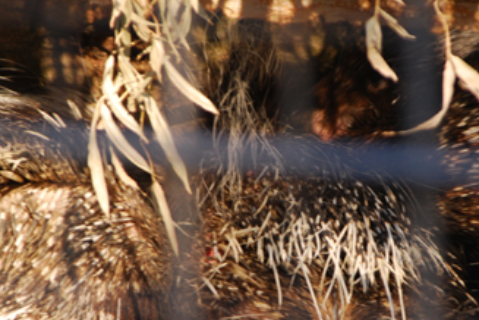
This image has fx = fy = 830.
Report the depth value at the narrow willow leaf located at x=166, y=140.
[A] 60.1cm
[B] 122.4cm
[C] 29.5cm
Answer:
A
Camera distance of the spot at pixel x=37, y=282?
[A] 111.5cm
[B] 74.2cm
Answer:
B
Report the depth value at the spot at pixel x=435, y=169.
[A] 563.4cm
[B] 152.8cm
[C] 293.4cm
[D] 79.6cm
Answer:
D
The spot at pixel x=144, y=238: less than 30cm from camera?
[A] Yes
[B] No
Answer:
B
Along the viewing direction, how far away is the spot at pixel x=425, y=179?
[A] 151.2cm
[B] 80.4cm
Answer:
B
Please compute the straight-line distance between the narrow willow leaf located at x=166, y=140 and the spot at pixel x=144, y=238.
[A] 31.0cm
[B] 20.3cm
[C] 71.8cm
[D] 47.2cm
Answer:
B
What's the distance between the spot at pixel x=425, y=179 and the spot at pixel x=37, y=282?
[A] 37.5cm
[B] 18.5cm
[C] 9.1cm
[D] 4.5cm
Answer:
A
